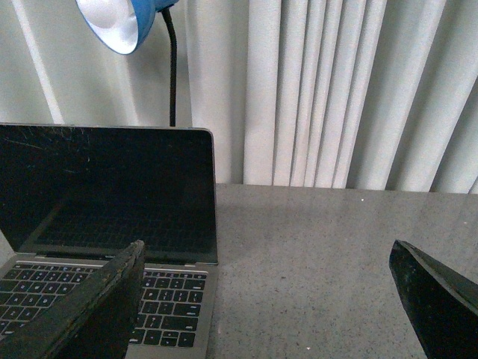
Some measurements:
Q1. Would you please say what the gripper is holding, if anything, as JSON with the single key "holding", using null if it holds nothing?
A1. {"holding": null}

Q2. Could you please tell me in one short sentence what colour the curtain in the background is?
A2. The curtain is white.

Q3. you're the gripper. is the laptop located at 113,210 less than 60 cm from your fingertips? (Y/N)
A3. Y

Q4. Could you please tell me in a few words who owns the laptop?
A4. The photo can't tell me that.

